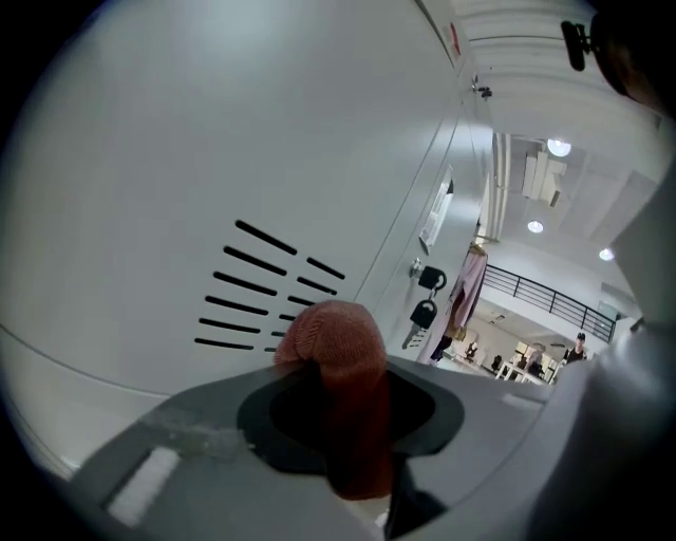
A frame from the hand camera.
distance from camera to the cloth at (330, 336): 3.2 in
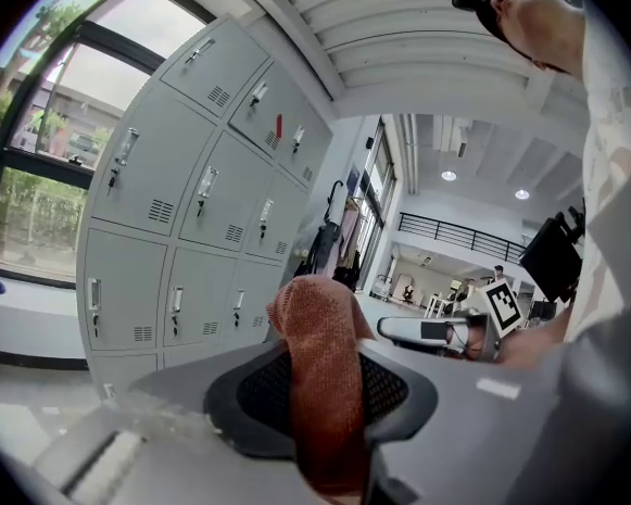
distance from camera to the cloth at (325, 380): 2.8 in
